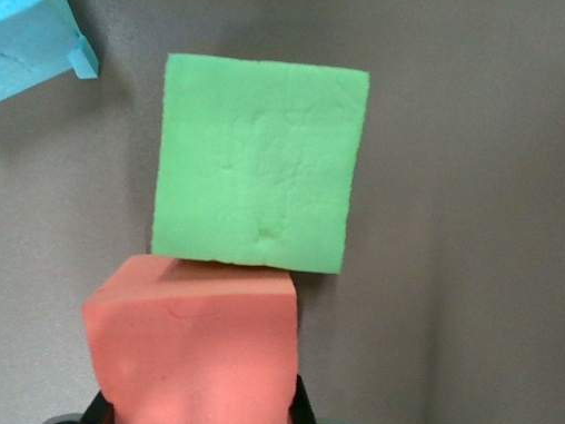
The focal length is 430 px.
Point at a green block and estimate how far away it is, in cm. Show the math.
Pixel: (263, 135)
Edge pixels: (248, 264), (269, 61)
Apparent span = √((269 - 248)² + (264 - 61)²) = 204 px
Real span ≈ 5.8 cm
Depth = focal length · real span / apparent span = 430 · 5.8 / 204 = 12.2 cm
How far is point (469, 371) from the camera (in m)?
0.212
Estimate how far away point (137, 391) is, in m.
0.125
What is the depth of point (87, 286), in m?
0.191
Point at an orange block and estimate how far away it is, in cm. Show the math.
Pixel: (192, 343)
Edge pixels: (96, 371), (297, 358)
Apparent span = √((297 - 96)² + (371 - 358)²) = 201 px
Real span ≈ 5.8 cm
Depth = focal length · real span / apparent span = 430 · 5.8 / 201 = 12.4 cm
